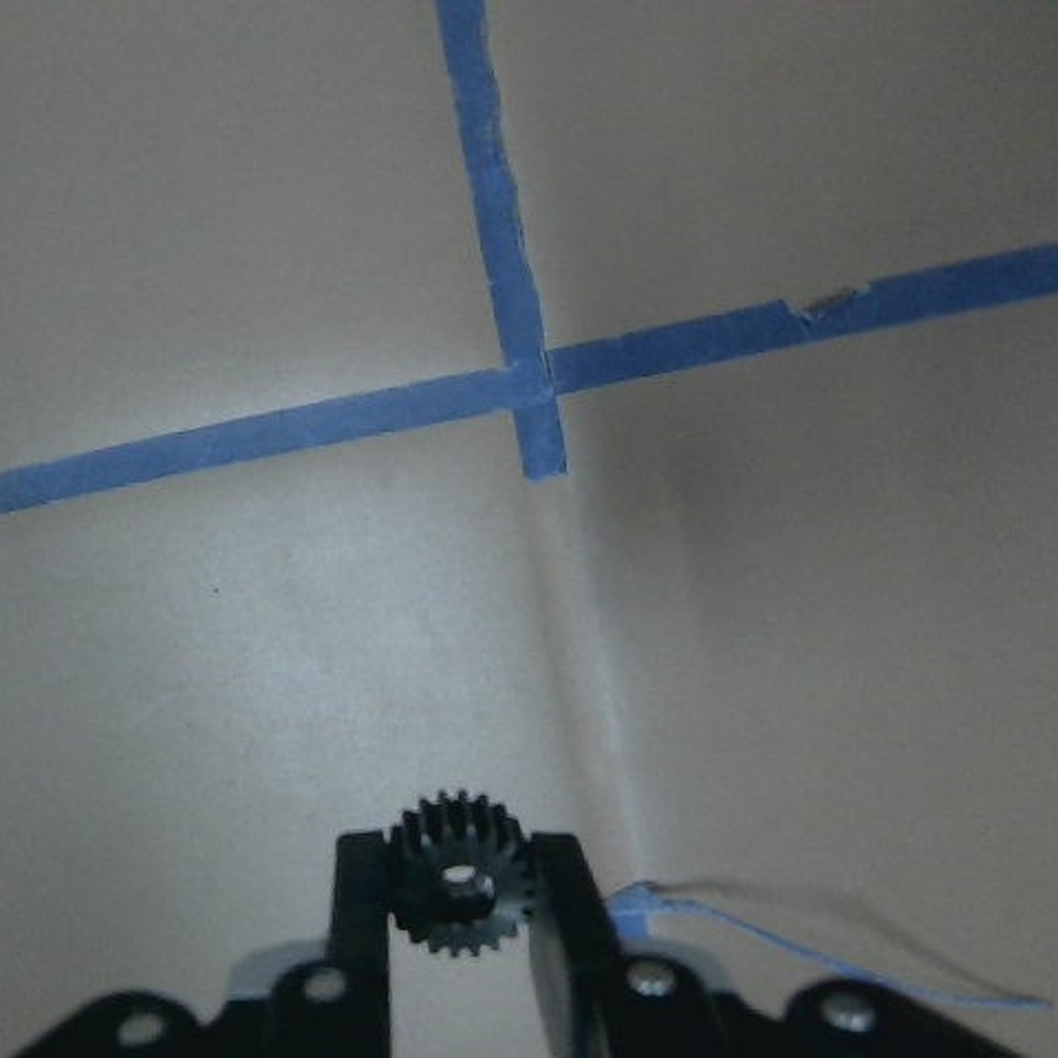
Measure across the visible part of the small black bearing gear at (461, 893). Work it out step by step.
True size ≈ 2.3 cm
Edges: (457, 794), (464, 951)
Size in the image = √((464 − 457)² + (951 − 794)²) = 157 px
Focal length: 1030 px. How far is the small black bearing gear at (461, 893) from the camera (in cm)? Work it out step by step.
Distance from the camera = focal length × true size / size in the image = 1030 × 2.3 / 157 = 15.1 cm
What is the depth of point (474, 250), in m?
0.22
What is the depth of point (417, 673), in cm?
24.5
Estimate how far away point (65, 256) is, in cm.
24.0
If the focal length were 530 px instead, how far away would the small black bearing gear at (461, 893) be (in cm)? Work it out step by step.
Distance from the camera = focal length × true size / size in the image = 530 × 2.3 / 157 = 7.8 cm
